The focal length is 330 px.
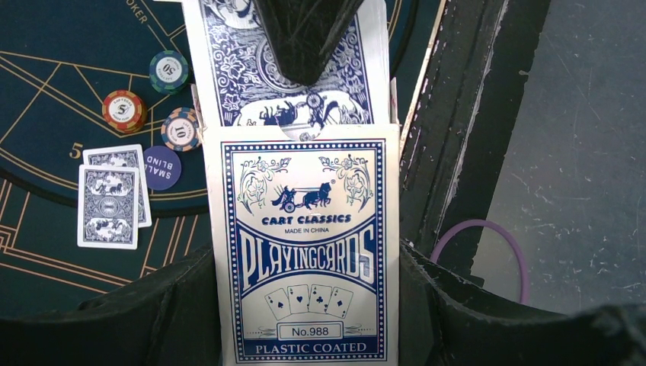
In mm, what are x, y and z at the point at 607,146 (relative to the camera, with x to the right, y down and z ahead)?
(321, -45, 371)

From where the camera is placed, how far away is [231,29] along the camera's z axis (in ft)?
0.354

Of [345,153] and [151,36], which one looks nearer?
[345,153]

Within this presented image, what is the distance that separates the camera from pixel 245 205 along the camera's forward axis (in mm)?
108

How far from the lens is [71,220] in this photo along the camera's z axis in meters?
0.349

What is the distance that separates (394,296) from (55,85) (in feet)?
1.368

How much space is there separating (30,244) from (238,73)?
38.9cm

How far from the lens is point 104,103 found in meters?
0.332

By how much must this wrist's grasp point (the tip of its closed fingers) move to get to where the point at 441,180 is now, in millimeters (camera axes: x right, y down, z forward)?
(135, -30, 217)

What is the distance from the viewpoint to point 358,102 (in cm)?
11.0

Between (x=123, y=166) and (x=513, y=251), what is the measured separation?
43.8cm

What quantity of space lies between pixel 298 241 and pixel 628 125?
451 mm

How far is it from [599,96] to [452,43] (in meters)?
0.181

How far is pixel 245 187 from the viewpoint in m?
0.108

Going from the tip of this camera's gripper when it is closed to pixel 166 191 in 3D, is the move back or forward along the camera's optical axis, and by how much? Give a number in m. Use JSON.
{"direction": "forward", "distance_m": 0.202}

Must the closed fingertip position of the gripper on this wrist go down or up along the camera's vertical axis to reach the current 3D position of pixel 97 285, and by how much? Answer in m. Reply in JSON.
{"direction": "down", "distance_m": 0.084}

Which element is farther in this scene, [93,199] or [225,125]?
[93,199]

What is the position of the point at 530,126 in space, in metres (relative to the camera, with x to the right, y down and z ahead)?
(0.229, -0.067, 0.367)

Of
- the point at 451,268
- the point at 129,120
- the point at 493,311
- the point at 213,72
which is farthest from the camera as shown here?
the point at 451,268

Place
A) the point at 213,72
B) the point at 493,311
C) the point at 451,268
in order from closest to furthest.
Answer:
the point at 493,311
the point at 213,72
the point at 451,268

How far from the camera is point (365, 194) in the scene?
11.0 cm

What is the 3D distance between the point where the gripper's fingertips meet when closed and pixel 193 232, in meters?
0.250

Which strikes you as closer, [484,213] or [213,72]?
[213,72]

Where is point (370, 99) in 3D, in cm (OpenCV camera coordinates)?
(1.4, -2.9, 11.1)

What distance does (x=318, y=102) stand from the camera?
11.0 centimetres

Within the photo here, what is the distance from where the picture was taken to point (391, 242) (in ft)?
0.366

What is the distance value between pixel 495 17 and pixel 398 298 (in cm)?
38.0
